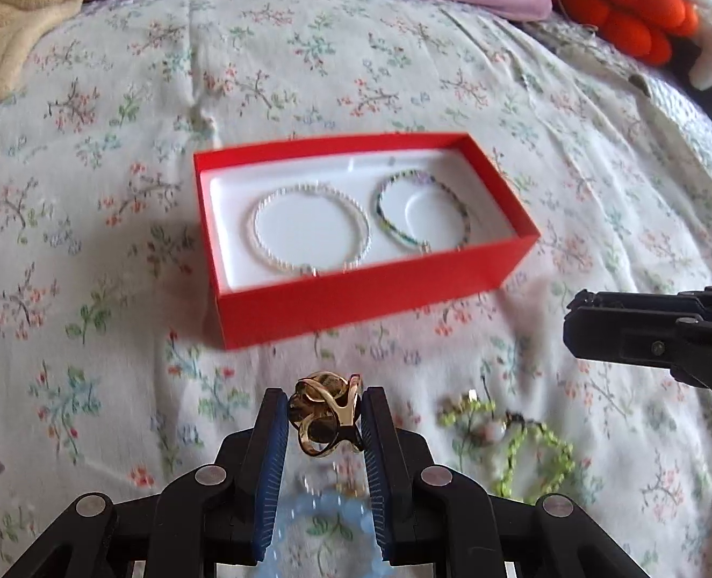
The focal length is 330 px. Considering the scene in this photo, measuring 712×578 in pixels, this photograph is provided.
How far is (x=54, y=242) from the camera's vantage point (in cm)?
20.2

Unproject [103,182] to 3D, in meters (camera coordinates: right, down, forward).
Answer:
(-0.176, -0.075, 0.229)

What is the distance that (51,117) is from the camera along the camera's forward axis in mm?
254

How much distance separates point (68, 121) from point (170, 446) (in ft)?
0.979

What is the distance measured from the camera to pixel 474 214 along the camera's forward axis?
0.796 ft

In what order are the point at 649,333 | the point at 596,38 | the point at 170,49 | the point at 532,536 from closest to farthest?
1. the point at 532,536
2. the point at 649,333
3. the point at 170,49
4. the point at 596,38

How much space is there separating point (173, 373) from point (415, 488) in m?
0.143

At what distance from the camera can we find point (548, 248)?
11.10 inches

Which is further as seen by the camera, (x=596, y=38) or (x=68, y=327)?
(x=596, y=38)

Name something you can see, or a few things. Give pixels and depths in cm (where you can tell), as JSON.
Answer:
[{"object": "pale blue bead bracelet", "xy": [322, 563]}, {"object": "red box", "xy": [360, 300], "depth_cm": 19.9}, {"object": "white bead bracelet", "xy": [309, 233]}, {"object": "floral bedspread", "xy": [59, 317], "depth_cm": 17.8}, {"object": "gold clip", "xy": [325, 422], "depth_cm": 11.7}]

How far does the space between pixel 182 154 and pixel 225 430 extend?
0.641 feet

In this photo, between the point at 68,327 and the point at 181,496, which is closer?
the point at 181,496

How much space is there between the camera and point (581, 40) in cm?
53.5

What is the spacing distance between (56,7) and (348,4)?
0.384 metres

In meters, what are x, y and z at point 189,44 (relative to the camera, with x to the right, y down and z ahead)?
(-0.150, -0.228, 0.292)

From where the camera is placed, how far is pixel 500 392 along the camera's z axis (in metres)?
0.212

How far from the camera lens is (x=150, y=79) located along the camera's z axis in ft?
0.912

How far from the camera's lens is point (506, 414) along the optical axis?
205mm
